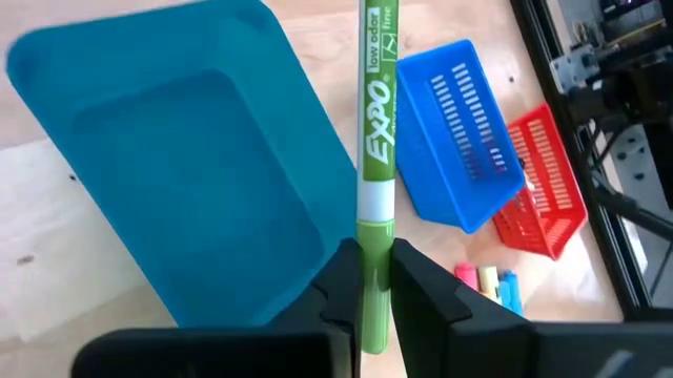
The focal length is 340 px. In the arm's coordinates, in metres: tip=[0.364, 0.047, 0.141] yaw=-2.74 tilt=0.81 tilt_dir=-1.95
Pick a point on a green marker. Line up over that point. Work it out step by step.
Green marker: at (376, 93)
Spot straight below the gripper: (222, 255)
Error right in the picture ≈ -0.015 m (measured parallel to the ground, though from here the point appears right of the landing spot)
Error up in the picture ≈ 0.041 m
Picture right, in the arm's axes = (cos(yaw), sin(yaw)) = (cos(-2.74), sin(-2.74)) = (-0.920, -0.391)
Picture up, in the arm's axes = (-sin(yaw), cos(yaw)) = (0.391, -0.920)
Move = error right × picture right + error up × picture up = -0.015 × (-0.920, -0.391) + 0.041 × (0.391, -0.920) = (0.030, -0.032) m
New position = tip + move = (0.364, 0.047) + (0.030, -0.032) = (0.394, 0.015) m
Length of the move = √(0.030² + (-0.032)²) = 0.044 m
Lined up before moving (within 0.02 m)? 0.044 ≥ 0.02, so no
